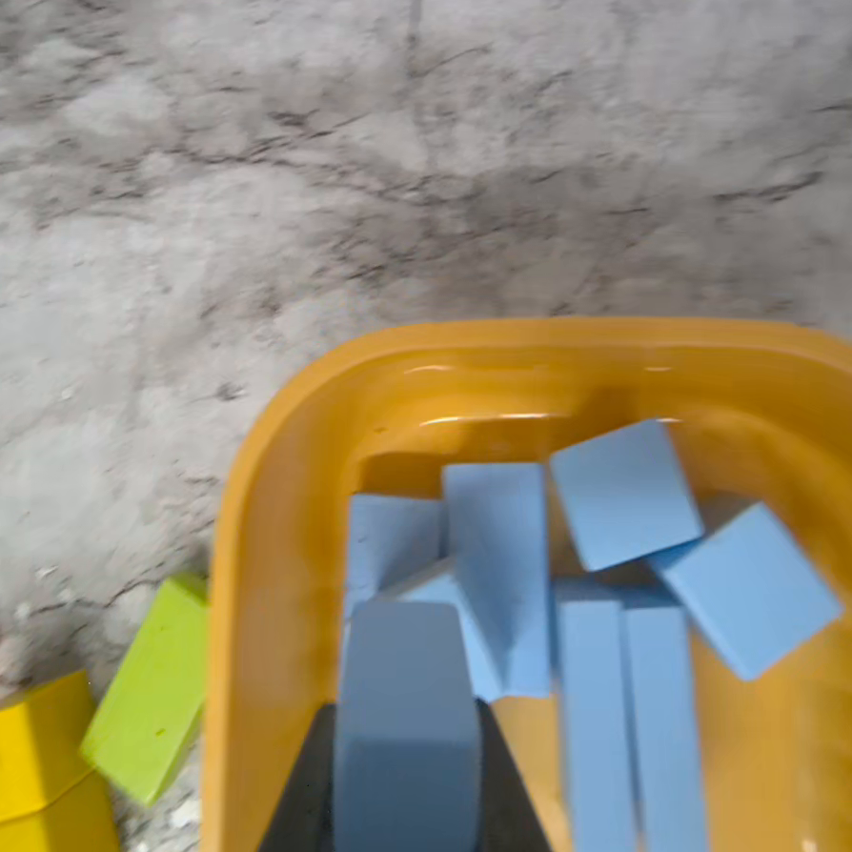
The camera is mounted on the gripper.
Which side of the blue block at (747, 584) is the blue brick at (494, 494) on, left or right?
left
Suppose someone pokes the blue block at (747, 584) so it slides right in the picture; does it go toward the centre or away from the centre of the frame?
away from the centre
